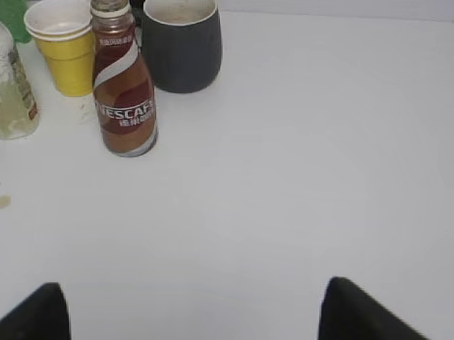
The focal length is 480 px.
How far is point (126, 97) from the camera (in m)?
0.420
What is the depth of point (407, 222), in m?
0.424
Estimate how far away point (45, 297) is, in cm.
10.8
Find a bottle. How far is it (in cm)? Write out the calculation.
Position in the image: (124, 85)
Edge pixels: (93, 80), (150, 74)
Apparent span = √((150 − 93)² + (80 − 74)²) = 57 px
Real span ≈ 4.9 cm
Distance = focal length × real span ÷ apparent span = 480 × 4.9 ÷ 57 = 41.3 cm
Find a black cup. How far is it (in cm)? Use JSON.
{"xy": [183, 51], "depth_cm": 49.3}
